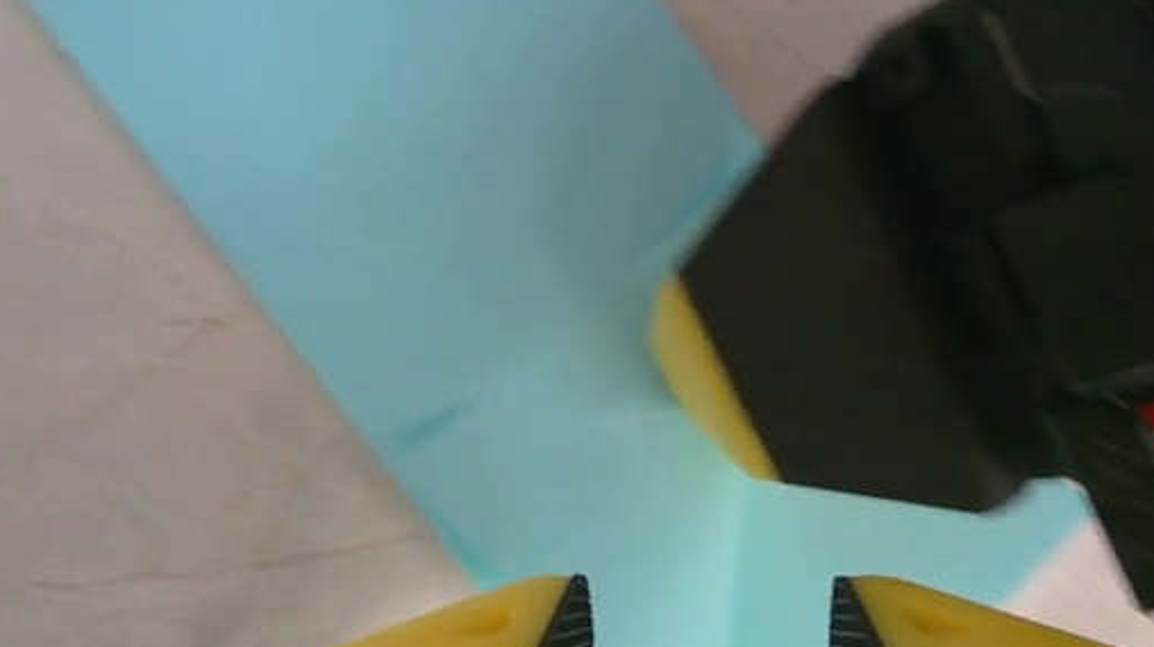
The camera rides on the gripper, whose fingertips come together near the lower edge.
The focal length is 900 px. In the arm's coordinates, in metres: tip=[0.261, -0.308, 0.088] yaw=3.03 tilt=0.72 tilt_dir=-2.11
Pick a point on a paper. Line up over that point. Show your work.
Paper: at (364, 21)
Going straight down, the gripper lands at: (569, 554)
Offset right in the picture ≈ -0.040 m
Offset up in the picture ≈ 0.094 m
Picture right, in the arm's axes = (cos(yaw), sin(yaw)) = (cos(3.03), sin(3.03)) = (-0.994, 0.111)
Picture up, in the arm's axes = (-sin(yaw), cos(yaw)) = (-0.111, -0.994)
Move = offset right × picture right + offset up × picture up = -0.040 × (-0.994, 0.111) + 0.094 × (-0.111, -0.994) = (0.029, -0.098) m
New position = tip + move = (0.261, -0.308) + (0.029, -0.098) = (0.290, -0.406) m
Distance to move = √(0.029² + (-0.098)²) = 0.102 m
Lined up before the move (within 0.02 m)? 0.102 ≥ 0.02, so no
